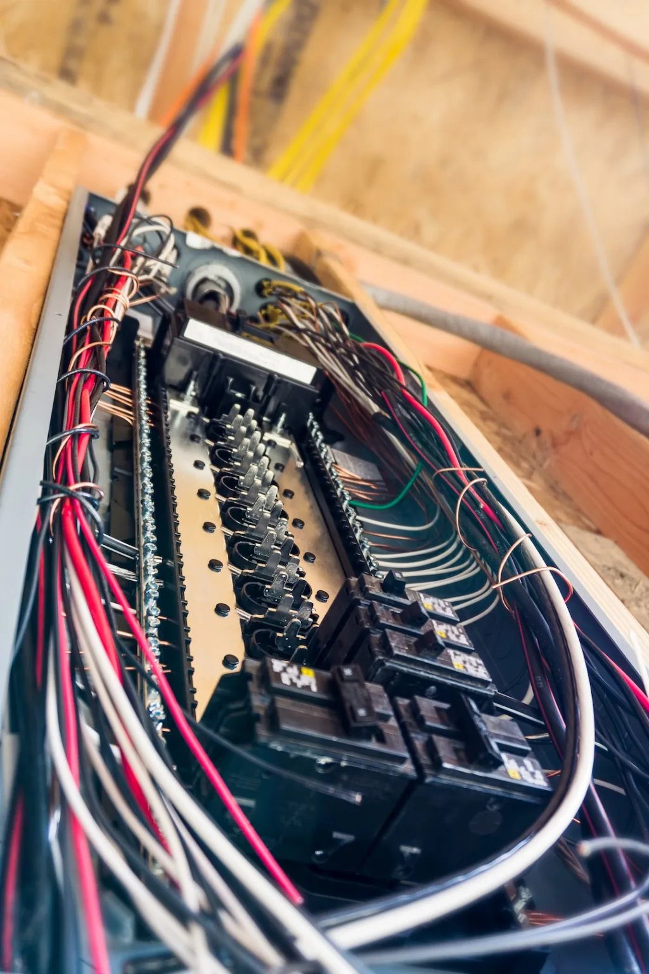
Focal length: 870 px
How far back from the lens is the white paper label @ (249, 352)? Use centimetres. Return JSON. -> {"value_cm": 66.4}
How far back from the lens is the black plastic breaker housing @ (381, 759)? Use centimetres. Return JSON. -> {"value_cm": 38.6}
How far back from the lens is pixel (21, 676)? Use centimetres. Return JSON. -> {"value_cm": 35.8}
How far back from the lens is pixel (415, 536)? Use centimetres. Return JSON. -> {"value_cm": 69.7}
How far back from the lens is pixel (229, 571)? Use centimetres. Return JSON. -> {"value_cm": 51.6}
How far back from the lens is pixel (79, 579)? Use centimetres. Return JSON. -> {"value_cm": 38.0}
